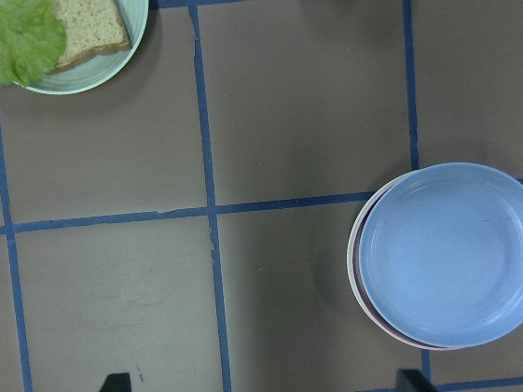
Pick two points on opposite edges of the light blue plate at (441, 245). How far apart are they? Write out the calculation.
Real span: about 20.8 cm
Opposite edges: (440, 164), (440, 345)
Apparent span = 345 - 164 = 181 px
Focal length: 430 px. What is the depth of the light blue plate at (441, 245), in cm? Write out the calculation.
Depth = focal length * real span / apparent span = 430 * 20.8 / 181 = 49.4 cm
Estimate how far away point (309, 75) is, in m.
0.50
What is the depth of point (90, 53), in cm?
48.3
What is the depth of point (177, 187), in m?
0.51
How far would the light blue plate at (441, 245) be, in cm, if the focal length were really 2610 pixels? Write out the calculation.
Depth = focal length * real span / apparent span = 2610 * 20.8 / 181 = 299.9 cm
